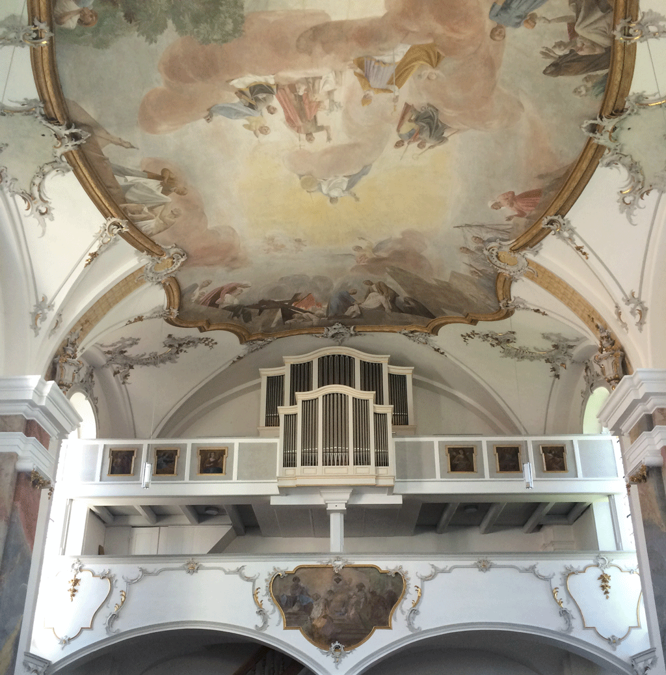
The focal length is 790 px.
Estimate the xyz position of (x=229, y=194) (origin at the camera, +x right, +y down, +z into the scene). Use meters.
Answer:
(-1.70, -2.35, 13.04)

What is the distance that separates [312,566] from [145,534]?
5.84 metres

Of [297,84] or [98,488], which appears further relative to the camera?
[98,488]

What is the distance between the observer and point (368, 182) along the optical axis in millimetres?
13016

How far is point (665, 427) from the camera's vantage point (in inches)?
468

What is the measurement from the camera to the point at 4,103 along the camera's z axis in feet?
34.4

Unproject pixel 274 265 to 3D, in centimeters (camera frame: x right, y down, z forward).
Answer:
(-112, -139, 1530)

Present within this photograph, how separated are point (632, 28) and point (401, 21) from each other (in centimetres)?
283

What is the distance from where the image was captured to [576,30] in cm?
999

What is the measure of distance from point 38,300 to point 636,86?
9487mm

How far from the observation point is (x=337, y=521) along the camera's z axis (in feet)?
51.4

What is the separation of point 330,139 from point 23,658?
918 cm

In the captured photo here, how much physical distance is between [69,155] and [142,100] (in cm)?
144

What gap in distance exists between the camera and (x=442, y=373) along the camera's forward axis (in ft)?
61.9

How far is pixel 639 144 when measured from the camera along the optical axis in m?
11.2

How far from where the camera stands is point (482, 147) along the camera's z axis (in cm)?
1205

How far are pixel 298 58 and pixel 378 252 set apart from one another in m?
4.93

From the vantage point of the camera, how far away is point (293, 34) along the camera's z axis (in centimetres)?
1038

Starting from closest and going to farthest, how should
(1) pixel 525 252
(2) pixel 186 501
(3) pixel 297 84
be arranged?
(3) pixel 297 84
(1) pixel 525 252
(2) pixel 186 501

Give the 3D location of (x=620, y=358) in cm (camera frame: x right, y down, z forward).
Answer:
(477, 36, 1321)

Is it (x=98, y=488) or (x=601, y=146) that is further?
(x=98, y=488)

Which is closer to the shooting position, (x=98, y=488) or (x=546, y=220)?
(x=546, y=220)

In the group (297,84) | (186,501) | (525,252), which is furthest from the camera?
(186,501)
